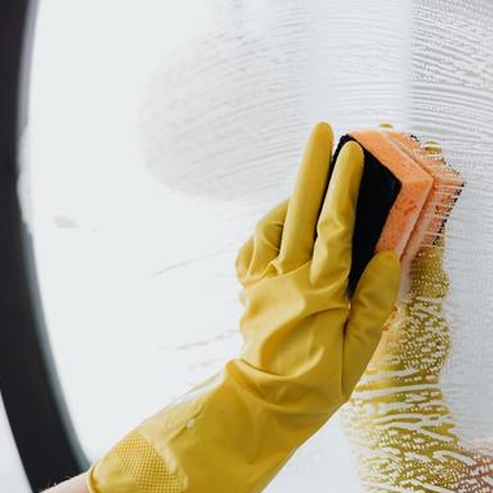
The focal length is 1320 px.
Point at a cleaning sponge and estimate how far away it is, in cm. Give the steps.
Location: (398, 196)
Edge pixels: (350, 291), (409, 135)
Span in the image = √((409 - 350)² + (291 - 135)²) = 167 px
True span ≈ 10.0 cm
Distance from the camera = focal length · true span / span in the image = 1320 · 10.0 / 167 = 79.0 cm
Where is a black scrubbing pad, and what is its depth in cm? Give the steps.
Location: (369, 209)
Edge pixels: (350, 292), (374, 156)
Span in the image = √((374 - 350)² + (292 - 156)²) = 138 px
True span ≈ 8.3 cm
Distance from the camera = focal length · true span / span in the image = 1320 · 8.3 / 138 = 79.4 cm
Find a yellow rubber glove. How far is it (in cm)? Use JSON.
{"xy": [267, 369], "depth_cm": 82.4}
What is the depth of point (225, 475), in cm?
81.9
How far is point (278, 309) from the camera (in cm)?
82.2
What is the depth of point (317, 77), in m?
0.881
